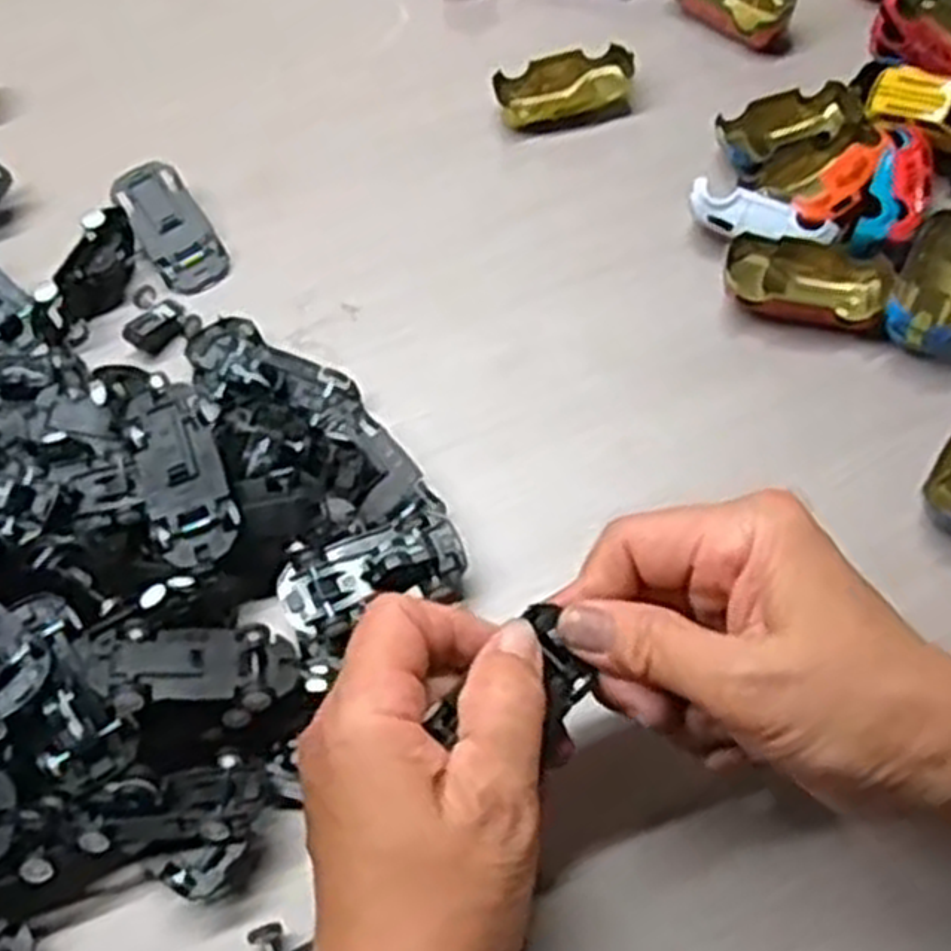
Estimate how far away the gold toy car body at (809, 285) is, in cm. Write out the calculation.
Endpoints: (724, 268), (889, 295)
Real size ≈ 6.8 cm
Apparent size = √((889 - 724)² + (295 - 268)²) = 167 px
Focal length ≈ 1130 px
Distance from the camera = focal length × real size / apparent size = 1130 × 6.8 / 167 = 46.0 cm
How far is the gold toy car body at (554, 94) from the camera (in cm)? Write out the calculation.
Endpoints: (496, 102), (635, 73)
Real size ≈ 6.6 cm
Apparent size = √((635 - 496)² + (102 - 73)²) = 142 px
Distance from the camera = focal length × real size / apparent size = 1130 × 6.6 / 142 = 52.5 cm
